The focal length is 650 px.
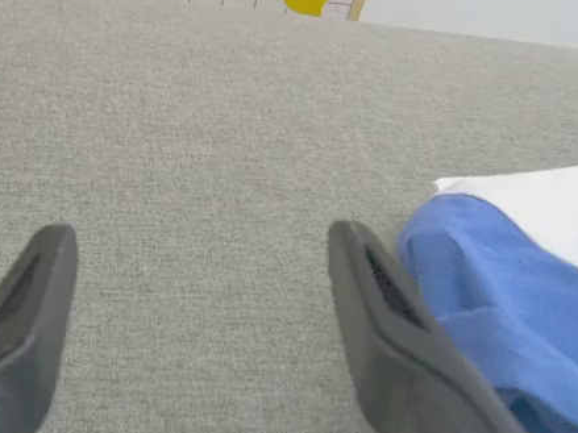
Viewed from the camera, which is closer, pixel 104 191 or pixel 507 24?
pixel 104 191

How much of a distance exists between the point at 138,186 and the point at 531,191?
0.156 metres

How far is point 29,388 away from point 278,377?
0.127m

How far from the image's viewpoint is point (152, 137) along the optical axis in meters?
0.272

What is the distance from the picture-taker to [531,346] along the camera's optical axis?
17.2 cm

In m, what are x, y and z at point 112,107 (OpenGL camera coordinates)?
(-0.080, 0.050, -0.282)

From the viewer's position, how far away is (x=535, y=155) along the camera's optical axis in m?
0.346

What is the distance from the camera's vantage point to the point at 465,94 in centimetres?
38.7

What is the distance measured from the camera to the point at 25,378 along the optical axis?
0.079 metres

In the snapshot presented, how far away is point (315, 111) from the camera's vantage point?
1.062ft

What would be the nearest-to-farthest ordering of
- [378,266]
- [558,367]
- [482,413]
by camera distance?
1. [482,413]
2. [378,266]
3. [558,367]

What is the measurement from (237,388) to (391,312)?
116 millimetres

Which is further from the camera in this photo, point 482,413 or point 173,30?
point 173,30

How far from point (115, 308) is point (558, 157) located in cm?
24.9

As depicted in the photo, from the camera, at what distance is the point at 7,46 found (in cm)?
30.4

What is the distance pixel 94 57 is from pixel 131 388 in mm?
195

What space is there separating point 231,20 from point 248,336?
25.4 cm

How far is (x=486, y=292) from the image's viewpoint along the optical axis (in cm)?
20.7

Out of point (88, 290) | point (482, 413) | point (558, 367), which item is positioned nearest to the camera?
point (482, 413)

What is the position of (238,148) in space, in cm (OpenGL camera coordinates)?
(-2.2, 3.1, -28.2)

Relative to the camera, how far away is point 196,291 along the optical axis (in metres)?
0.215

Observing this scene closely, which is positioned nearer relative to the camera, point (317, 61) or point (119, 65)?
point (119, 65)

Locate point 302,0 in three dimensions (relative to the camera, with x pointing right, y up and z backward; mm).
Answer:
(18, 321, -958)
